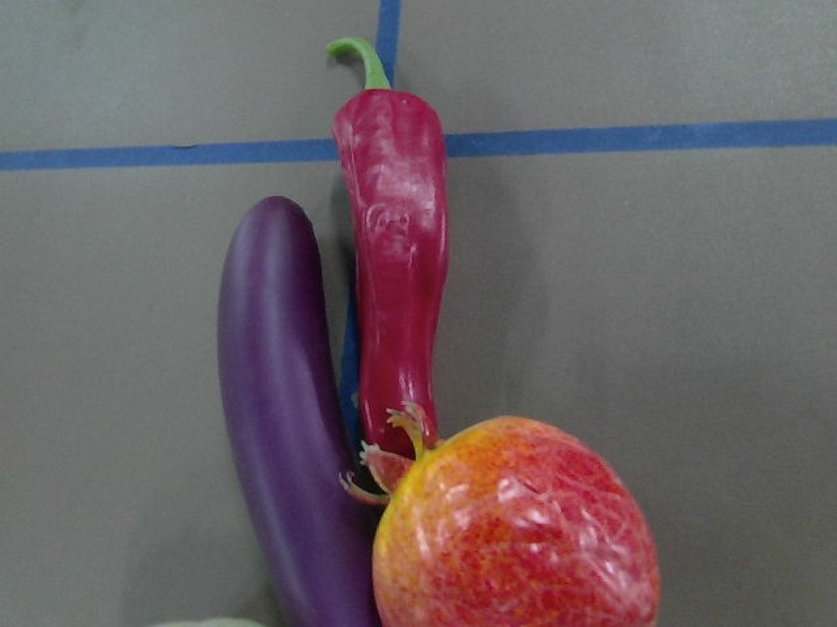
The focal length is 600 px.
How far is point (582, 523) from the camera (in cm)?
14.8
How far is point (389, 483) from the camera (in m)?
0.187
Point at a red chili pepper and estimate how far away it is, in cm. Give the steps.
Location: (387, 131)
Edge pixels: (356, 249), (446, 240)
Apparent span = √((446 - 356)² + (249 - 240)²) = 90 px
Real span ≈ 3.2 cm
Depth = focal length · real span / apparent span = 600 · 3.2 / 90 = 21.3 cm
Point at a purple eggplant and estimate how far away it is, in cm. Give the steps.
Location: (315, 532)
Edge pixels: (229, 432), (339, 408)
Apparent span = √((339 - 229)² + (432 - 408)²) = 113 px
Real span ≈ 4.0 cm
Depth = focal length · real span / apparent span = 600 · 4.0 / 113 = 21.2 cm
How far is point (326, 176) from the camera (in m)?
0.258
